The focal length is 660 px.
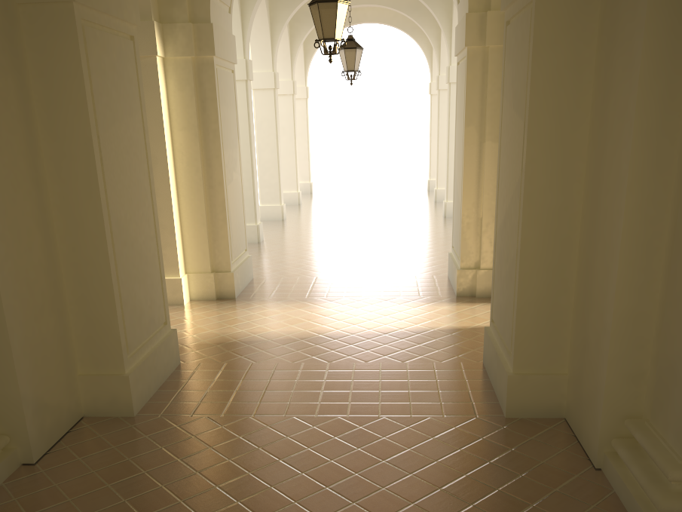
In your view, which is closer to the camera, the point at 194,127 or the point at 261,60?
the point at 194,127

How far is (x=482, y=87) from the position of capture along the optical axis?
9.80 m

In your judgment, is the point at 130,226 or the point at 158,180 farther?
the point at 158,180

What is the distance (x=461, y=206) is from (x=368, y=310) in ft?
7.06

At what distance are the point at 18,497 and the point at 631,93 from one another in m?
5.22

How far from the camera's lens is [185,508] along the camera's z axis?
15.0ft

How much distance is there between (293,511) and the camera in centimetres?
449

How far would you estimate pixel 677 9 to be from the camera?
435 cm

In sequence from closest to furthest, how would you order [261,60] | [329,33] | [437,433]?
1. [437,433]
2. [329,33]
3. [261,60]

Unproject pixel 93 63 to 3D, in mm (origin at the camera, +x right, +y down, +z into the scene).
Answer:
(-2094, -1601, 5856)

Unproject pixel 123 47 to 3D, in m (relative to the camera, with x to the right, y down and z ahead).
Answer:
(-2.05, -1.95, 6.57)

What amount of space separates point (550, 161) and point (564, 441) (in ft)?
7.64

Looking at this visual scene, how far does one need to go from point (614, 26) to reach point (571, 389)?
9.43 ft

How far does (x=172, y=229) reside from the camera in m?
10.1

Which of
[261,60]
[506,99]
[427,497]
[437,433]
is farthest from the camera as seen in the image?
[261,60]

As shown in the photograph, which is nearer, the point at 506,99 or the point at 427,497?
the point at 427,497

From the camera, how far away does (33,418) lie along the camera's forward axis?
5317 millimetres

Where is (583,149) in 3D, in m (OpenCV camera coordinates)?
(1.96, -0.84, 5.50)

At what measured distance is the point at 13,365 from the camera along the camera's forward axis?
16.8 feet

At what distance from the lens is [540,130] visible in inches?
216

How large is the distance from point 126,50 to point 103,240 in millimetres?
1957

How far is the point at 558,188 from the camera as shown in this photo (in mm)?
5573

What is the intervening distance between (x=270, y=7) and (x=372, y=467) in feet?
52.0
